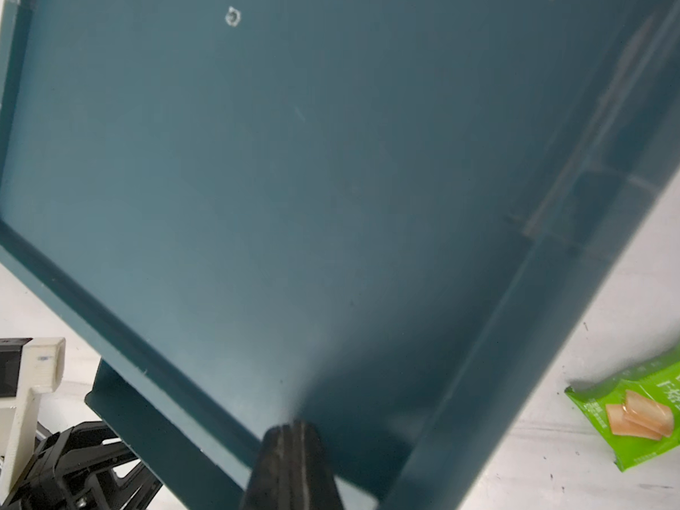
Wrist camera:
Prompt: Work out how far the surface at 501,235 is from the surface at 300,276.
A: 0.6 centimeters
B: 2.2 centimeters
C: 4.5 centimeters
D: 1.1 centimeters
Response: C: 4.5 centimeters

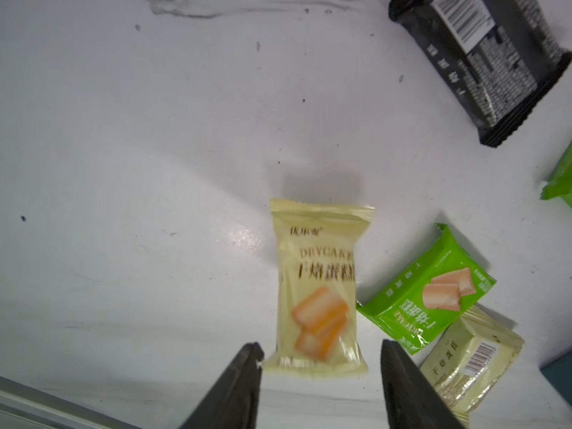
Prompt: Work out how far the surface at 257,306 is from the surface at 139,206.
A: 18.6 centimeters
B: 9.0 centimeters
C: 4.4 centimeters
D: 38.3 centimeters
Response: B: 9.0 centimeters

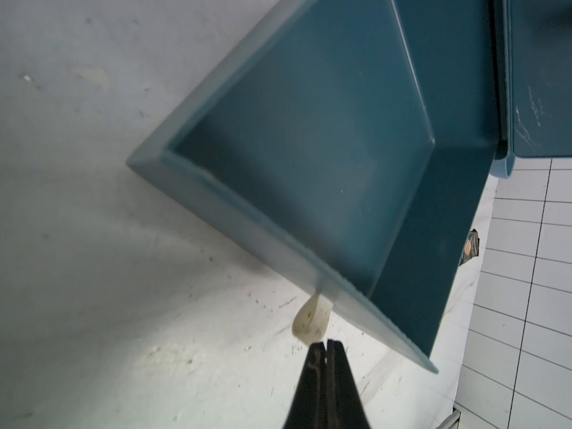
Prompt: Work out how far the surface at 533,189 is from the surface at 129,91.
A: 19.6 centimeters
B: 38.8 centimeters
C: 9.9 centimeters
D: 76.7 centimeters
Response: D: 76.7 centimeters

